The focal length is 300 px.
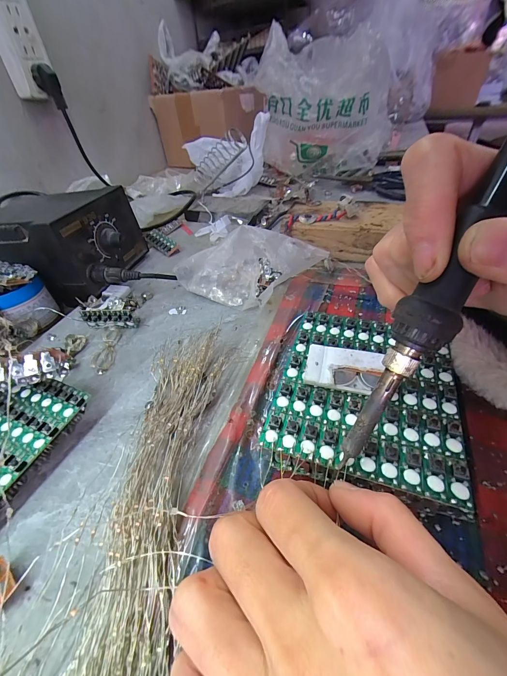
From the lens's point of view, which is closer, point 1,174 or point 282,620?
point 282,620

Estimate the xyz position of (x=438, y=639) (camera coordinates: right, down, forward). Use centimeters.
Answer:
(3.9, 6.3, 6.2)

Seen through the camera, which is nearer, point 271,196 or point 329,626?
point 329,626

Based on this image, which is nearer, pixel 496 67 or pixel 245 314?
pixel 245 314

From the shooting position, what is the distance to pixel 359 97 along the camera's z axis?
1.503 feet

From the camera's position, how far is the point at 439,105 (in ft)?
3.817

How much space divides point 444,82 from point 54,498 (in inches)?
67.34

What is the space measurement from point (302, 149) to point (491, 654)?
0.597 metres

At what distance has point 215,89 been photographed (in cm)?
58.8

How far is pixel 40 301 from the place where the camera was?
0.281 meters

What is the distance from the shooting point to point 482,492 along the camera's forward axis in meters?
0.154

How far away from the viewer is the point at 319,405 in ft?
0.542

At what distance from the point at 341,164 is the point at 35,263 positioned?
0.527 metres

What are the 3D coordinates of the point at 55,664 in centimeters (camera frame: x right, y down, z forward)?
(-8.0, 13.2, 12.0)

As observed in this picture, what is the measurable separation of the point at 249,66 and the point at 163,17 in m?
0.187

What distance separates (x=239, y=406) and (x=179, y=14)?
2.850ft

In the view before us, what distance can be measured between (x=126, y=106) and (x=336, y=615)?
79.8 centimetres

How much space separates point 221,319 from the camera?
0.277 meters

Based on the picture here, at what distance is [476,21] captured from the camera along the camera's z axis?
1172 mm

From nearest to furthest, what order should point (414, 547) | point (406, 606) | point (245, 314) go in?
point (406, 606)
point (414, 547)
point (245, 314)

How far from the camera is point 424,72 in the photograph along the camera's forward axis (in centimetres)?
109.1

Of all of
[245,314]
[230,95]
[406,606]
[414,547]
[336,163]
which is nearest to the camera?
[406,606]

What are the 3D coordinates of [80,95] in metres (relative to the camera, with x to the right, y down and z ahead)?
(-0.307, -0.430, 0.527)
